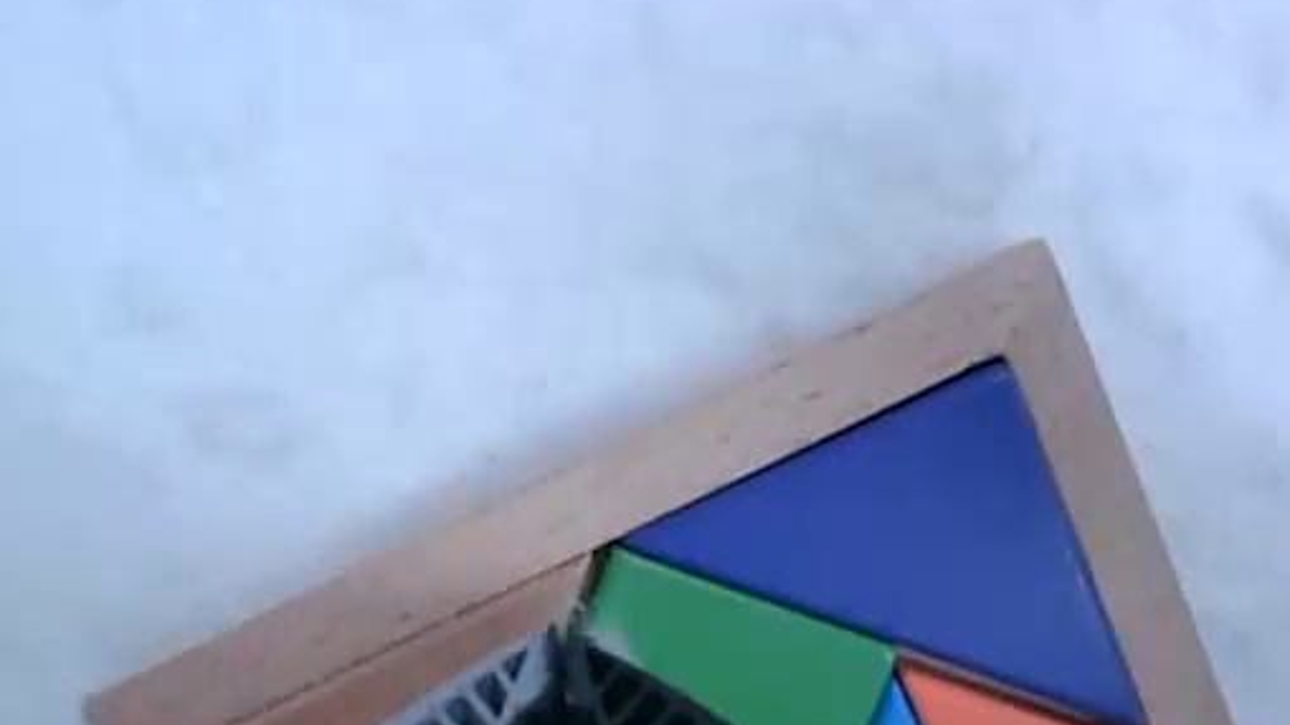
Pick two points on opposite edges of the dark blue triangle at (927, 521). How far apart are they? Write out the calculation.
Physical span ~ 3.3 cm
Edges: (885, 636), (986, 363)
Span in pixels = sqrt((986 - 885)**2 + (636 - 363)**2) = 291 px
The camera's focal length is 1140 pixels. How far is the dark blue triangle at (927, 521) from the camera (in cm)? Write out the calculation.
Depth = focal length * physical span / span in pixels = 1140 * 3.3 / 291 = 12.9 cm
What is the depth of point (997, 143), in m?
0.133
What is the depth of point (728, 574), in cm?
12.8
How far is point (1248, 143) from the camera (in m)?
0.135
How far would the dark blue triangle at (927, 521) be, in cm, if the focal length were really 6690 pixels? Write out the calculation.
Depth = focal length * physical span / span in pixels = 6690 * 3.3 / 291 = 75.9 cm
